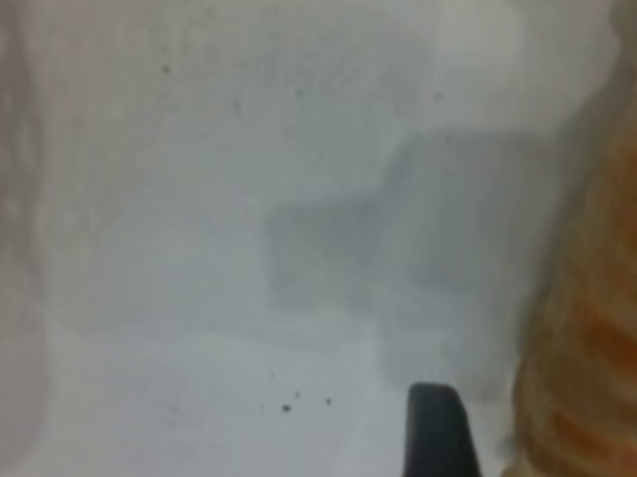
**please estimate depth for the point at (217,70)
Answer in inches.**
The camera is 5 inches from the point at (217,70).

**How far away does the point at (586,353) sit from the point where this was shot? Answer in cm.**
The depth is 11 centimeters.

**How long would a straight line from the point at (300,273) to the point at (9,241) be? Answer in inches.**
2 inches or so.

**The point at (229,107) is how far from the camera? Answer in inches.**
I'd say 5 inches.

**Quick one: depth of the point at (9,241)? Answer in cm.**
Roughly 14 centimeters from the viewpoint.

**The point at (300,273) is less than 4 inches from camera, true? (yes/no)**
no

